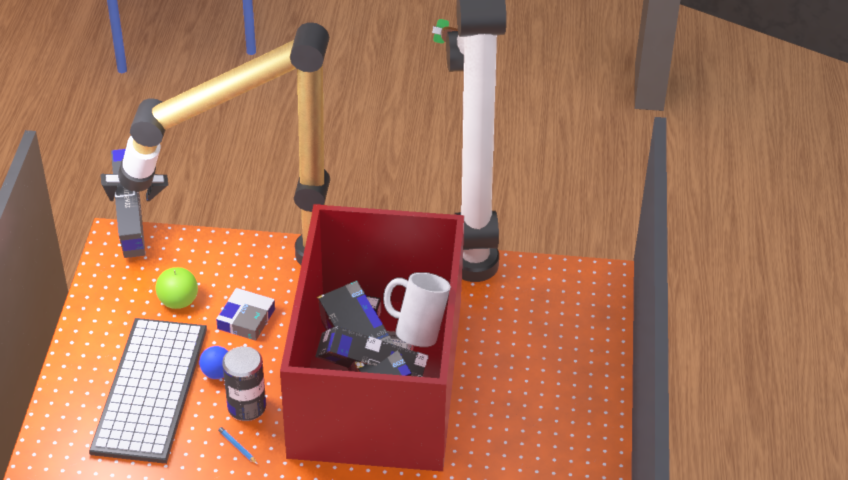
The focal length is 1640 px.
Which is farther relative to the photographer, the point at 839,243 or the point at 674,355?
the point at 839,243

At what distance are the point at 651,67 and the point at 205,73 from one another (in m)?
1.29

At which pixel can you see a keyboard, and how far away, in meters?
(149, 391), 2.784 meters

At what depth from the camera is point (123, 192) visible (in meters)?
2.97

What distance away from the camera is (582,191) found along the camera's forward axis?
14.577 feet

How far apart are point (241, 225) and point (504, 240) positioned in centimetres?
69.4

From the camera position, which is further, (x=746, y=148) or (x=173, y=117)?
(x=746, y=148)

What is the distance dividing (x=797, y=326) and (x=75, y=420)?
2.03 metres

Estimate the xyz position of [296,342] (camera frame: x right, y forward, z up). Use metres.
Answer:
(-0.205, 2.640, -0.165)

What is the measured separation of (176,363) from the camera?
111.39 inches

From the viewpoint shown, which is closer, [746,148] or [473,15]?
[473,15]

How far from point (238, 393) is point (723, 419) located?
1.56 metres

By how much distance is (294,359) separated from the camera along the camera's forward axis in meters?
2.63

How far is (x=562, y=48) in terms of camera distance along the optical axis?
16.030ft

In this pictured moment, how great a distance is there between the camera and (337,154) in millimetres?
4536

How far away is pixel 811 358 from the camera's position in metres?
4.03

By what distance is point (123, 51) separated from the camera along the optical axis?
4.73m

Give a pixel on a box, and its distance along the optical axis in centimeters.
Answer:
[245,314], 289.9 centimeters

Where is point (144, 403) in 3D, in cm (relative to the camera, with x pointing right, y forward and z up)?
(-47.1, 276.5, -27.5)
